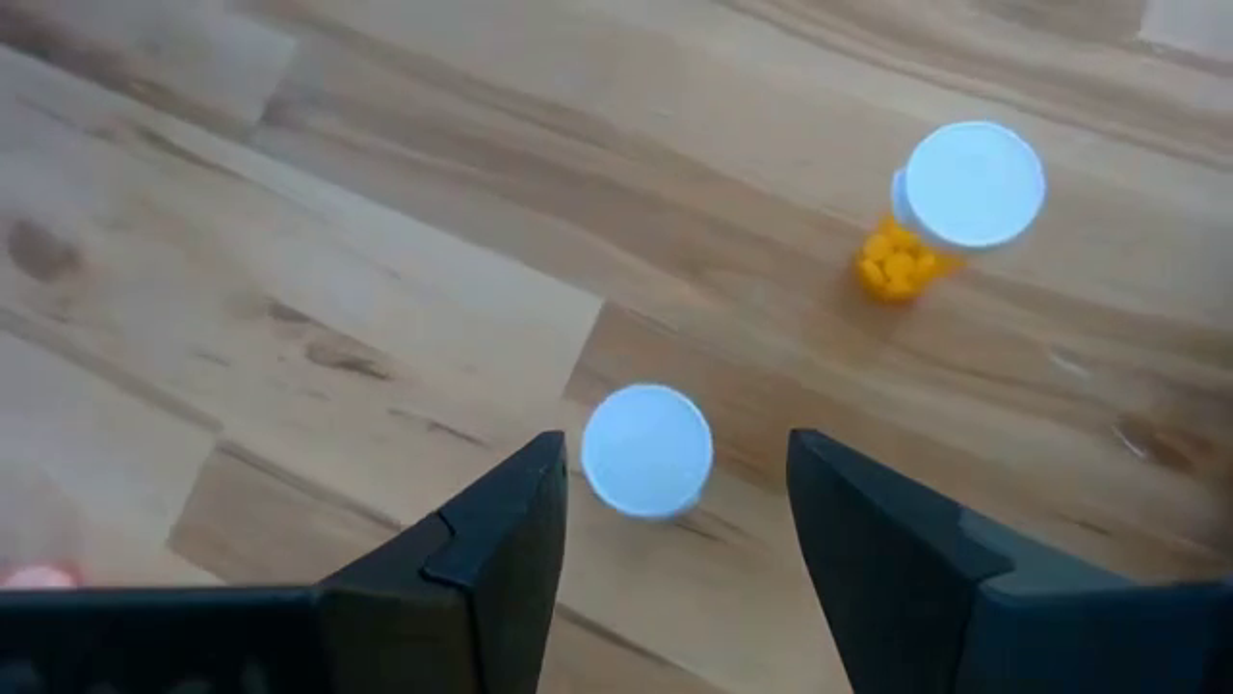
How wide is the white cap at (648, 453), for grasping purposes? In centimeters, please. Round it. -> 3 centimeters
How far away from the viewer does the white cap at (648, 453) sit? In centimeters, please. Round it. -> 13 centimeters
